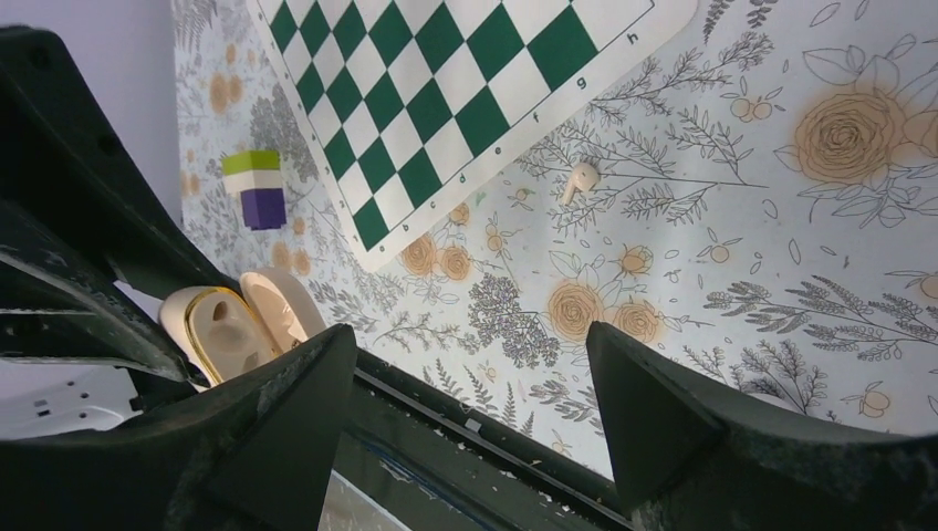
> Must the jaws be moved left so they line up with the small beige stemmed earbud at <584, 176>?
no
> Is the beige charging case at <232, 332> less than 0.04 m from the gripper's fingertips?
no
> find the forward offset of the small beige stemmed earbud at <584, 176> from the fingertips along the gripper's axis
I need it in metres.
0.150
